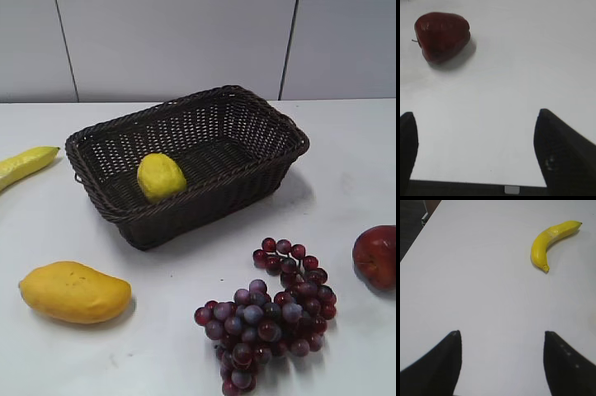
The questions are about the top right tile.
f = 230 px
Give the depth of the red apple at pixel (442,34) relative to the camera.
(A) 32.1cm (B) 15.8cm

A

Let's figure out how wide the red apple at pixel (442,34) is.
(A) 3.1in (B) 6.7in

A

